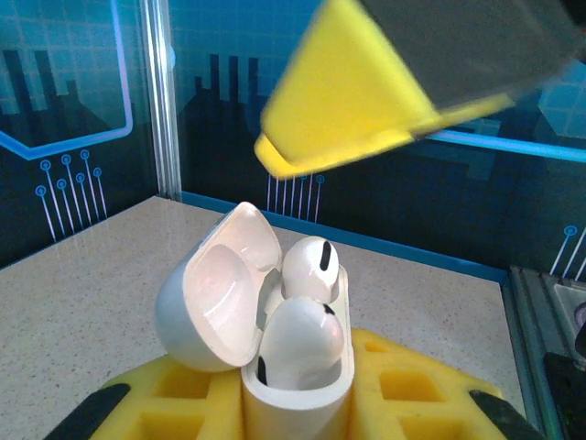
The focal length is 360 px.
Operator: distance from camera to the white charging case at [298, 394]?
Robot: 60 mm
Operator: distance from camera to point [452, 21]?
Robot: 72 mm
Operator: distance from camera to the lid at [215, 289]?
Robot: 68 mm
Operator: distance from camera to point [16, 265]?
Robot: 538 mm
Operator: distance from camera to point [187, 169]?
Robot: 828 mm
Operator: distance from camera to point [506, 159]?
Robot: 561 mm
